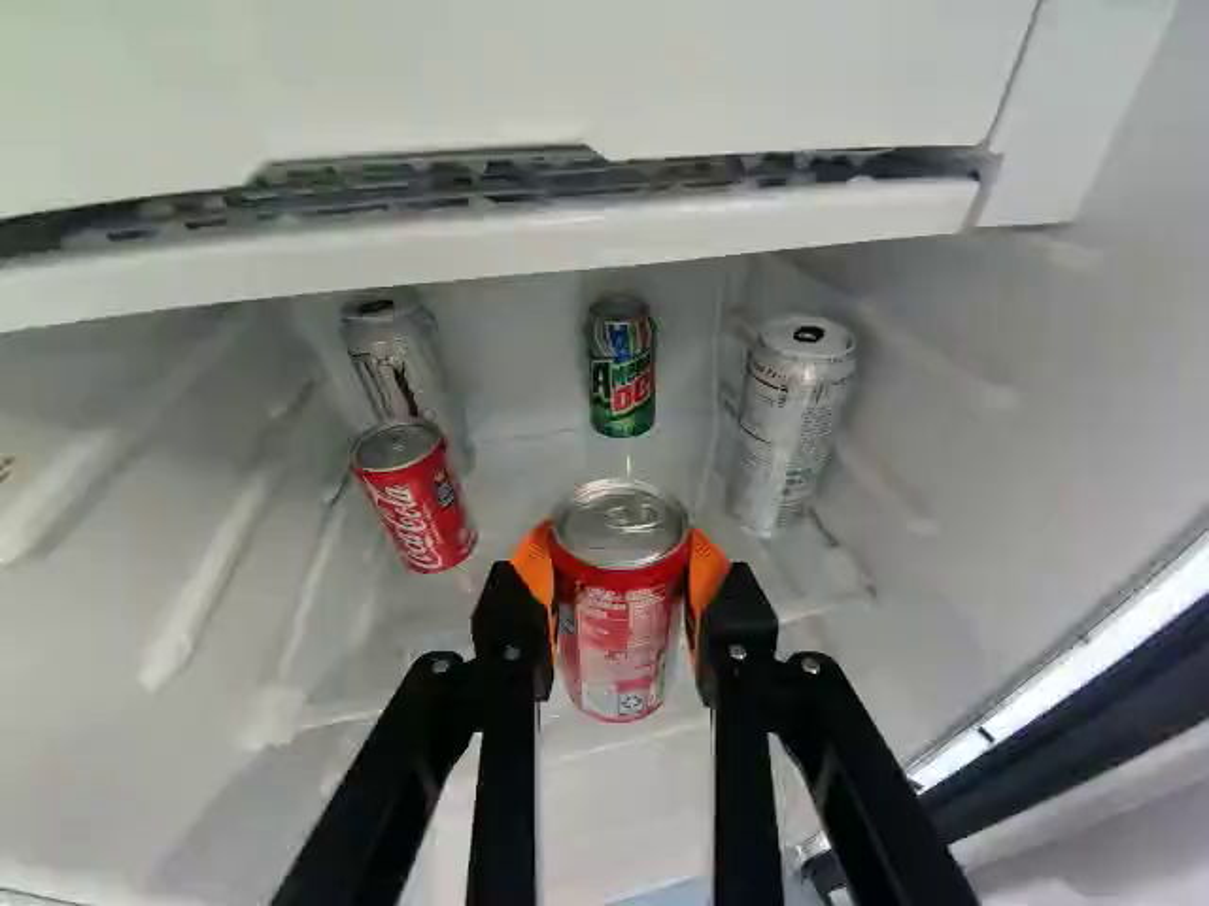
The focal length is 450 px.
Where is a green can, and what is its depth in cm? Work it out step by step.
Position in the image: (622, 367)
Endpoints: (621, 295), (621, 436)
Apparent size = 436 - 295 = 141 px
Physical size ~ 13.5 cm
Depth = focal length * physical size / apparent size = 450 * 13.5 / 141 = 43.1 cm
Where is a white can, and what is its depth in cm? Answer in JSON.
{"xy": [790, 427], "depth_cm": 29.2}
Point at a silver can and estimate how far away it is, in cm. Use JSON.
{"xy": [391, 359], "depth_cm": 32.8}
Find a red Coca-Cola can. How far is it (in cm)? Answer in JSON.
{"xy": [416, 499], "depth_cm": 29.2}
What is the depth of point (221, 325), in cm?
27.5
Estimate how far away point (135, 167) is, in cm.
9.1
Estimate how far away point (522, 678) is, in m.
0.12
